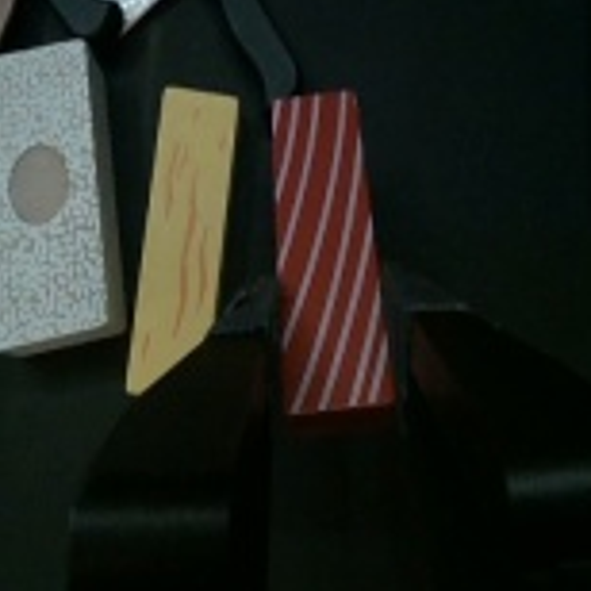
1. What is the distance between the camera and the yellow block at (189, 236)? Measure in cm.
About 17.5 centimetres
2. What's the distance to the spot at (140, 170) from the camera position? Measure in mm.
About 189 millimetres
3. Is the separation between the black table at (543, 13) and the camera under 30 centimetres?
Yes
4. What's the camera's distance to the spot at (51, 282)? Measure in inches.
About 6.7 inches
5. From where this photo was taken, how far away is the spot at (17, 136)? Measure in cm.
About 17.5 centimetres
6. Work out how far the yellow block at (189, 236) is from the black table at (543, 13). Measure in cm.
About 12.7 centimetres
